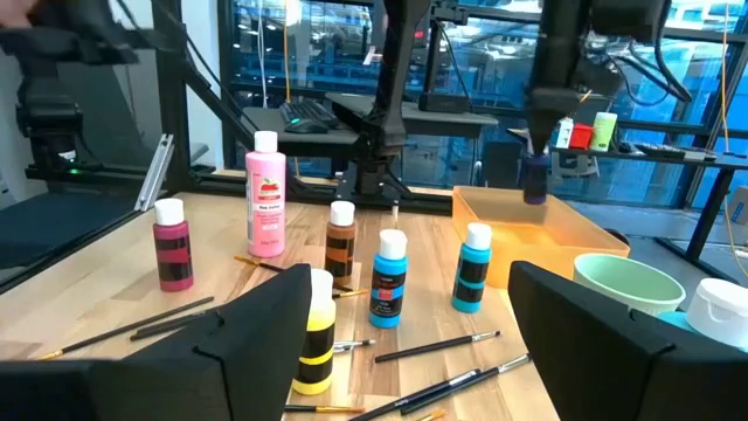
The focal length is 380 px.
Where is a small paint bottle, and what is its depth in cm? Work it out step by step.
Location: (390, 261)
Opposite edges: (382, 327), (395, 229)
Size in the image = √((395 − 382)² + (327 − 229)²) = 99 px
True size ≈ 10.4 cm
Distance from the camera = focal length × true size / size in the image = 380 × 10.4 / 99 = 39.9 cm
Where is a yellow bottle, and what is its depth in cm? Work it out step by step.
Location: (312, 379)
Opposite edges: (309, 394), (330, 274)
Size in the image = √((330 − 309)² + (394 − 274)²) = 122 px
True size ≈ 9.7 cm
Distance from the camera = focal length × true size / size in the image = 380 × 9.7 / 122 = 30.2 cm
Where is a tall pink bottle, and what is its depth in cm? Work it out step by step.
Location: (265, 161)
Opposite edges: (265, 131), (265, 256)
Size in the image = 256 − 131 = 125 px
True size ≈ 16.3 cm
Distance from the camera = focal length × true size / size in the image = 380 × 16.3 / 125 = 49.6 cm
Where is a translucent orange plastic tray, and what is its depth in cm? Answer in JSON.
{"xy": [544, 234], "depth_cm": 67.9}
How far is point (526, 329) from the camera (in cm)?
9.6
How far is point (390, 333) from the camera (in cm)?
38.4
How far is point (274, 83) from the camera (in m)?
3.227
